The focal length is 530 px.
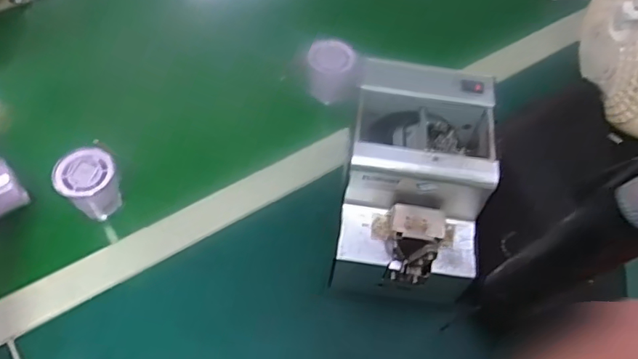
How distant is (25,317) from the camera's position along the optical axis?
1.635ft

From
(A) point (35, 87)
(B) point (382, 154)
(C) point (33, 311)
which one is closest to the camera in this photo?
(B) point (382, 154)

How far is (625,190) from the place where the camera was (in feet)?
0.80

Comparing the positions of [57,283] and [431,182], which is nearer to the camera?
[431,182]

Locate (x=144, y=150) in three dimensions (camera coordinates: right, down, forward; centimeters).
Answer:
(-31.3, -5.1, 95.3)

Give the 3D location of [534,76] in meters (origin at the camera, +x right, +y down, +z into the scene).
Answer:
(0.269, -0.128, 0.663)

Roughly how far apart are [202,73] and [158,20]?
4.39 inches

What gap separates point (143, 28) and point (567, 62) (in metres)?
0.66

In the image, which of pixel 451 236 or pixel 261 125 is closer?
pixel 451 236

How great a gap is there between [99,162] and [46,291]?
13.4cm

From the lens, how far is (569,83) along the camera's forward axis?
0.60m

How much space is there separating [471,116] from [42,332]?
17.63 inches

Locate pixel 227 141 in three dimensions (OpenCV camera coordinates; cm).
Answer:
(-16.7, -7.0, 97.6)

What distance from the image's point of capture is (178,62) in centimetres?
94.2

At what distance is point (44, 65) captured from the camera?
0.84 metres

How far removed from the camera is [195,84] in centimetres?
95.0

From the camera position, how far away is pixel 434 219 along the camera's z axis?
1.518 ft

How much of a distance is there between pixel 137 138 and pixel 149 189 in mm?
93

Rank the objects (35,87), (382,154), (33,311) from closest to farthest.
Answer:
(382,154) → (33,311) → (35,87)

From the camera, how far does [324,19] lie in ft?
6.08

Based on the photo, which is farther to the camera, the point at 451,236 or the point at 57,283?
the point at 57,283

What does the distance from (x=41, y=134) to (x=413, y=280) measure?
69.9 centimetres

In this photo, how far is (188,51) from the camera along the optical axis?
0.94m
